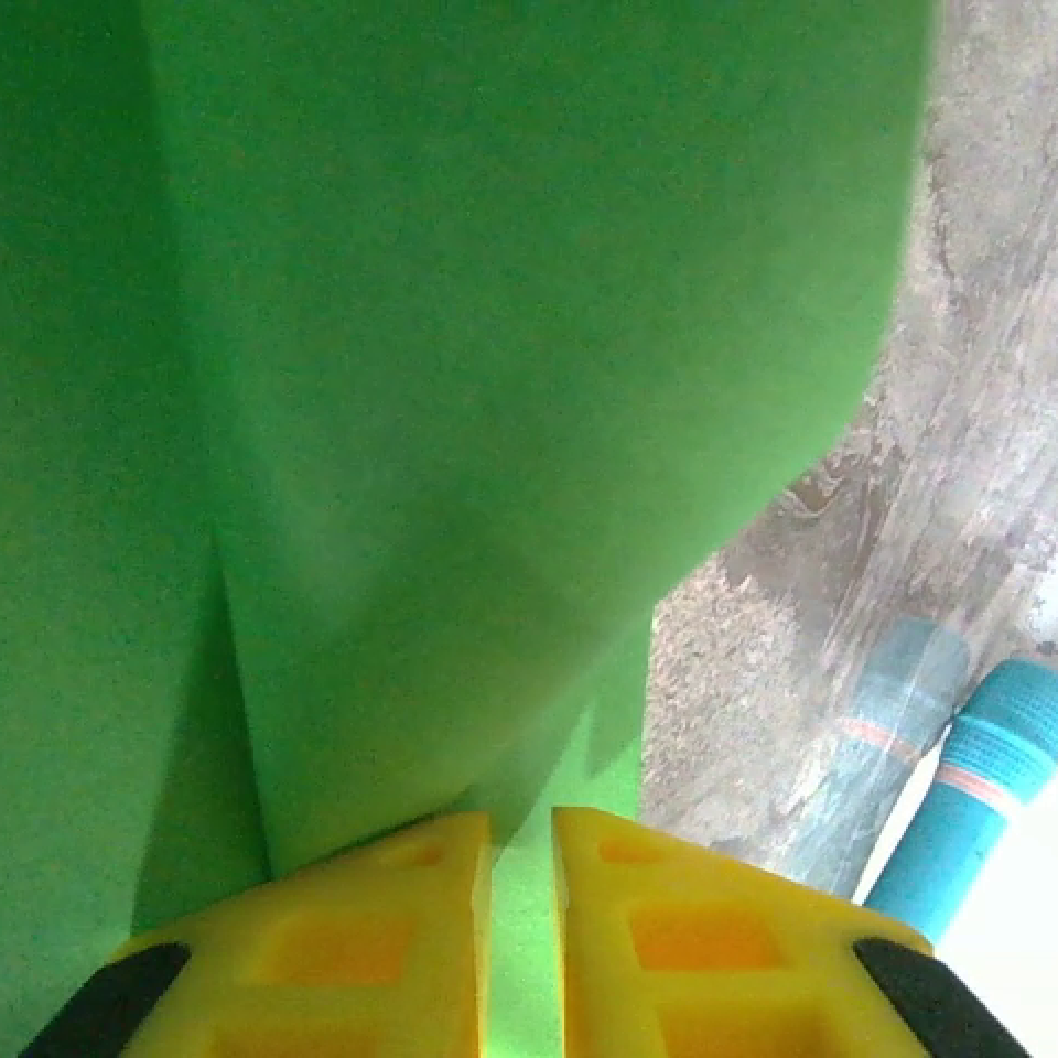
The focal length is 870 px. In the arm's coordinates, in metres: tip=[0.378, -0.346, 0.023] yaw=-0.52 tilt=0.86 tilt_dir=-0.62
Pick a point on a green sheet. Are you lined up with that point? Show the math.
Green sheet: at (463, 309)
Spot straight below the gripper: (502, 846)
Offset right in the picture ≈ -0.002 m
Offset up in the picture ≈ 0.059 m
Picture right, in the arm's axes = (cos(yaw), sin(yaw)) = (cos(-0.52), sin(-0.52)) = (0.868, -0.497)
Picture up, in the arm's axes = (-sin(yaw), cos(yaw)) = (0.497, 0.868)
Move = offset right · picture right + offset up · picture up = -0.002 · (0.868, -0.497) + 0.059 · (0.497, 0.868) = (0.028, 0.052) m
Target = tip + move = (0.378, -0.346) + (0.028, 0.052) = (0.406, -0.294) m
Distance to move = √(0.028² + 0.052²) = 0.059 m
Lined up (within 0.02 m)? 0.059 ≥ 0.02, so no
